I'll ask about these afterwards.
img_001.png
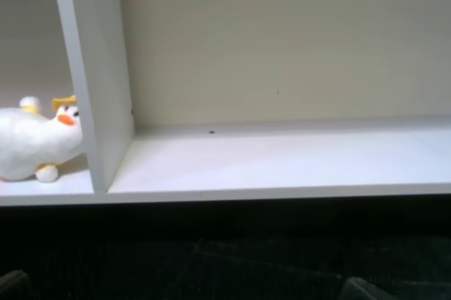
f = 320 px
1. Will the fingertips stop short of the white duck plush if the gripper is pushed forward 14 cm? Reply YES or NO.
YES
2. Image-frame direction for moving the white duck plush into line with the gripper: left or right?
right
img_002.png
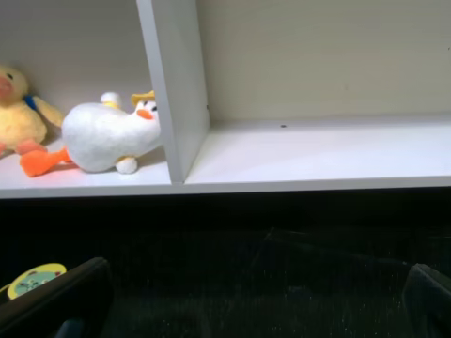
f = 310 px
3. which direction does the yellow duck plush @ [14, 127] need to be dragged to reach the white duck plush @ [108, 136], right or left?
right
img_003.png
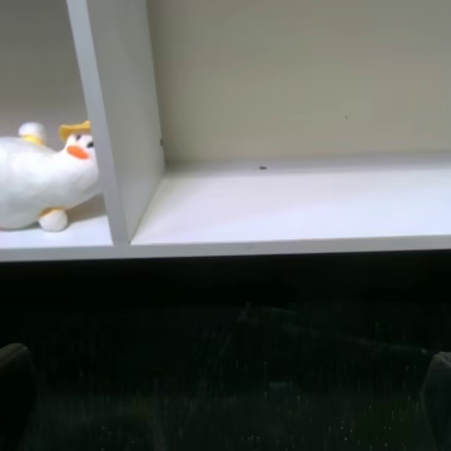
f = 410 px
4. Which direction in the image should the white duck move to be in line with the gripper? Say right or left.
right
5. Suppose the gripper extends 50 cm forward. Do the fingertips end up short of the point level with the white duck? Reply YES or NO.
NO
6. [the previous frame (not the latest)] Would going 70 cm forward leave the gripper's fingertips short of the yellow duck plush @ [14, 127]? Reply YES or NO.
NO
